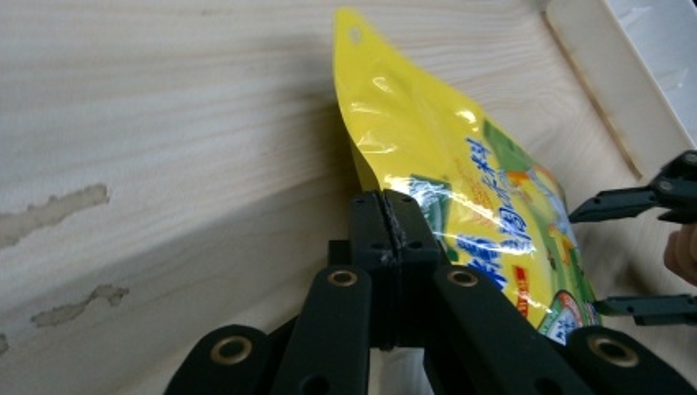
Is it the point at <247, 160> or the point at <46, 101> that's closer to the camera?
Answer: The point at <46, 101>.
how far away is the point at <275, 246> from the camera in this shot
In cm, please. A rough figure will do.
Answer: 12 centimeters.
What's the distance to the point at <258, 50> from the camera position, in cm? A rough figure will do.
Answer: 14 centimeters.
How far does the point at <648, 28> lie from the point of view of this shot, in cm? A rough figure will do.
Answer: 41 centimeters.
